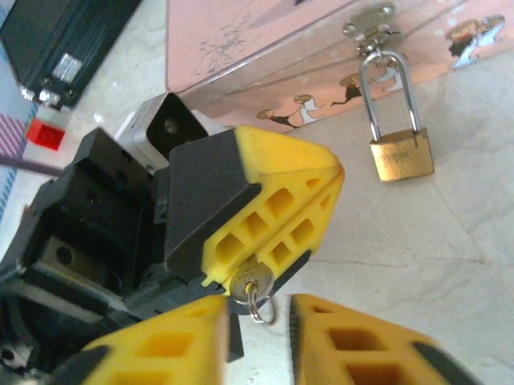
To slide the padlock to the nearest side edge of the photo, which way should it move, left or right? right
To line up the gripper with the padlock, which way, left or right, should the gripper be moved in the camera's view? right
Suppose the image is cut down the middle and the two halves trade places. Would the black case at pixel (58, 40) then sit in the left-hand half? no
